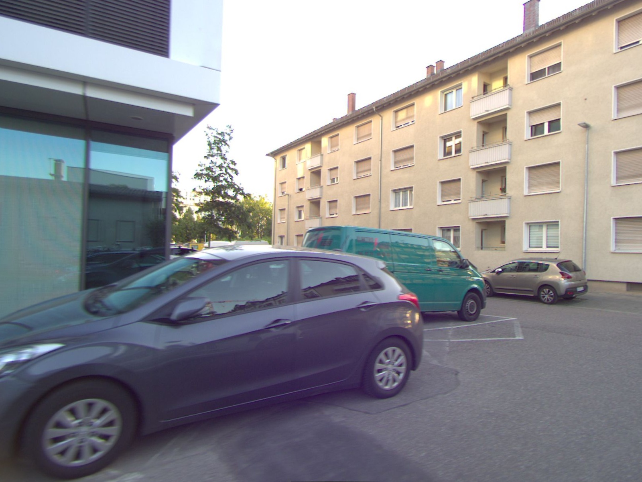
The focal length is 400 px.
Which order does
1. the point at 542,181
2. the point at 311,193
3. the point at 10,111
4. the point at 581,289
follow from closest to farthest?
the point at 10,111, the point at 581,289, the point at 542,181, the point at 311,193

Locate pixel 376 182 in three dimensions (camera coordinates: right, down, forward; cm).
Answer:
(415, -421, 2950)

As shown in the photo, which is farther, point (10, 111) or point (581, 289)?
point (581, 289)

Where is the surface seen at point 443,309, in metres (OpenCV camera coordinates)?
(2.75, 1.47, 8.78)

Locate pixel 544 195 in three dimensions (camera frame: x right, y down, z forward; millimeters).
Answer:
(10918, -2154, 18956)

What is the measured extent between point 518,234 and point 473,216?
2756mm

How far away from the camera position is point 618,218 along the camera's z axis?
54.4ft

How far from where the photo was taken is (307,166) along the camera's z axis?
123ft

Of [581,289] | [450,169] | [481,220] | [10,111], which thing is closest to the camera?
[10,111]

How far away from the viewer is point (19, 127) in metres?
6.80

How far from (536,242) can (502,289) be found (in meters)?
5.53

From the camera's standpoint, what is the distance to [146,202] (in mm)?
20406

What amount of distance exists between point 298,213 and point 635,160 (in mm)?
29816

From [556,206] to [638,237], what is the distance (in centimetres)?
350

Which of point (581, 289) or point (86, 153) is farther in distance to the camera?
point (581, 289)

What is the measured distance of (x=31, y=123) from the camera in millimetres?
6560

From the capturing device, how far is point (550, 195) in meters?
18.7

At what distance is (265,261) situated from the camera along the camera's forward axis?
3462 mm

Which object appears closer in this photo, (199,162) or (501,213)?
(501,213)

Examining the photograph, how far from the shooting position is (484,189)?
75.8ft

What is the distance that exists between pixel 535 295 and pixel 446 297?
799 centimetres

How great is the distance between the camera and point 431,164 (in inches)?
986

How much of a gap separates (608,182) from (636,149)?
1.54m
